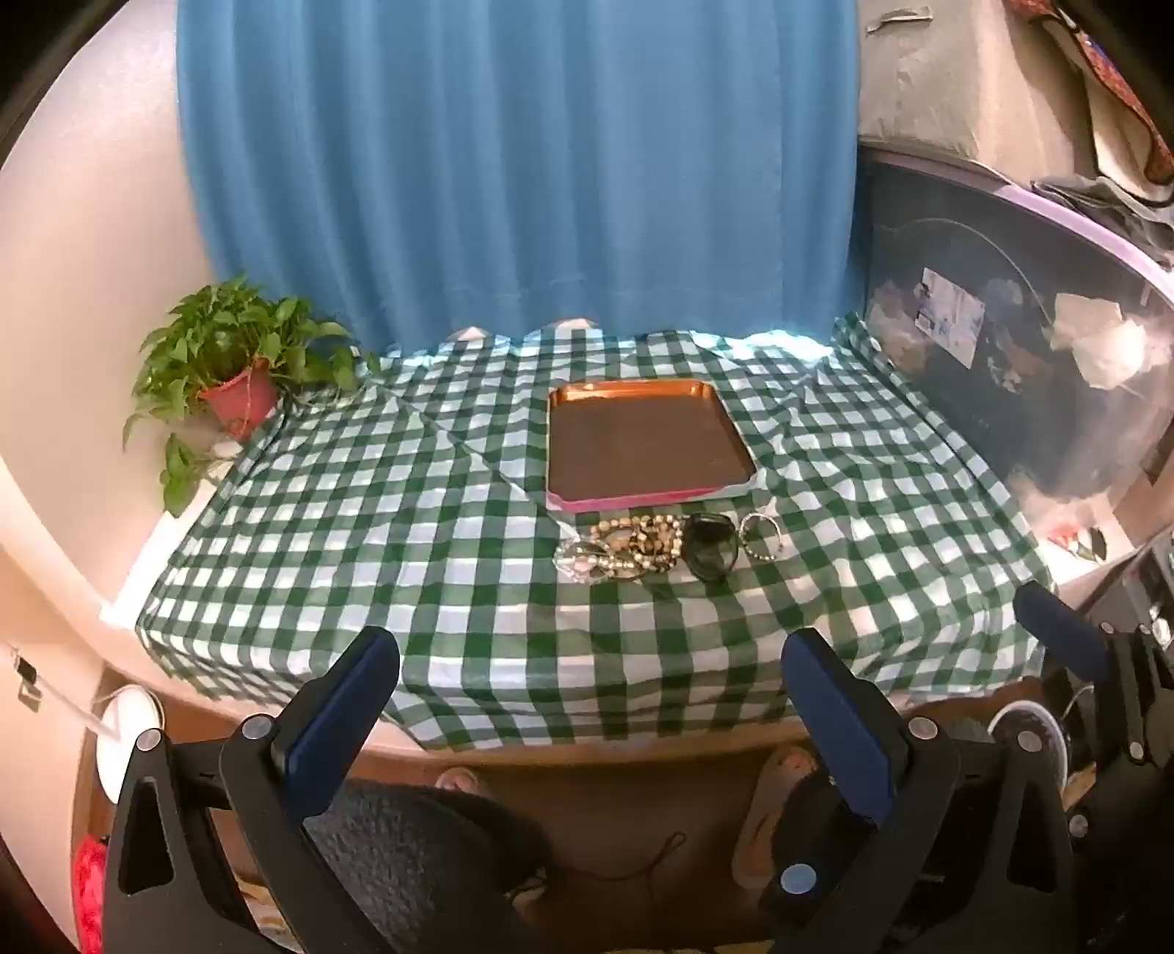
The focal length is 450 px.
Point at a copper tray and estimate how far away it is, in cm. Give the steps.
Position in the image: (625, 445)
Edges: (548, 449), (740, 435)
Size in pixels = √((740 − 548)² + (449 − 435)²) = 193 px
Actual size ≈ 26.0 cm
Depth = focal length × actual size / size in pixels = 450 × 26.0 / 193 = 60.6 cm
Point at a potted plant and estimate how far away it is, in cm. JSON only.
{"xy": [234, 349], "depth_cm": 55.2}
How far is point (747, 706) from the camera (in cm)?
41.1
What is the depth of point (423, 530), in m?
0.495
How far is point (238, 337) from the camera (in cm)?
54.3
